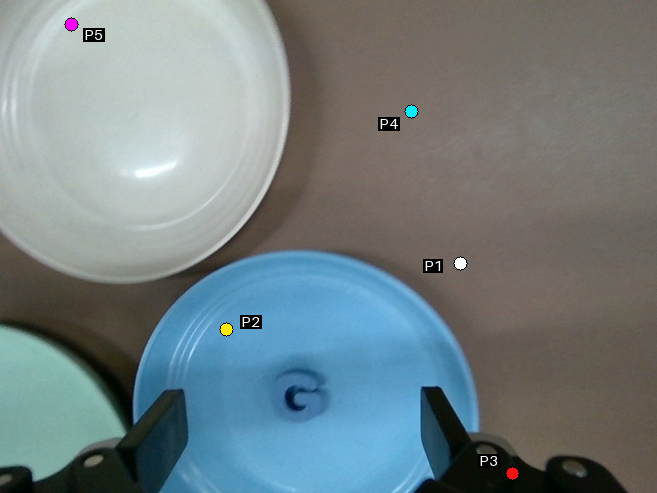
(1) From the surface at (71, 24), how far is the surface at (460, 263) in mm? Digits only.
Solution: 276
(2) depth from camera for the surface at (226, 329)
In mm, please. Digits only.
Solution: 238
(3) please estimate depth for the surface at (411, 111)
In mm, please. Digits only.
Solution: 232
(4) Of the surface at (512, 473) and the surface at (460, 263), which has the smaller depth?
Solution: surface at (512, 473)
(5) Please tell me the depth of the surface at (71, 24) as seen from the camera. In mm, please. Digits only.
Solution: 239
